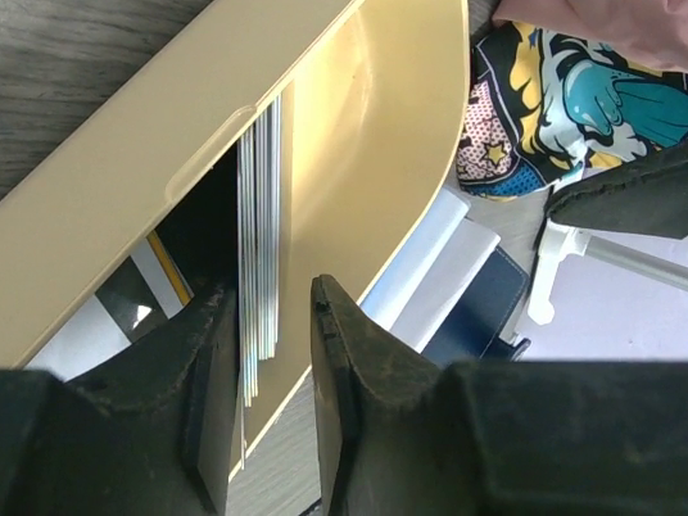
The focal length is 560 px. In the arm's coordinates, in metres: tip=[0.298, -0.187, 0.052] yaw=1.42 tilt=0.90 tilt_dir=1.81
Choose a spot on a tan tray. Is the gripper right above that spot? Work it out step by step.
Tan tray: pixel (333, 28)
Going straight down, the gripper lands at: (265, 273)
Error right in the picture ≈ 0.012 m
Error up in the picture ≈ 0.065 m
Picture right, in the arm's axes = (cos(yaw), sin(yaw)) = (cos(1.42), sin(1.42)) = (0.150, 0.989)
Picture up, in the arm's axes = (-sin(yaw), cos(yaw)) = (-0.989, 0.150)
Move = error right · picture right + error up · picture up = 0.012 · (0.150, 0.989) + 0.065 · (-0.989, 0.150) = (-0.062, 0.022) m
Target = tip + move = (0.298, -0.187) + (-0.062, 0.022) = (0.236, -0.165) m
Distance to move = √((-0.062)² + 0.022²) = 0.066 m
Lined up (within 0.02 m)? 0.066 ≥ 0.02, so no
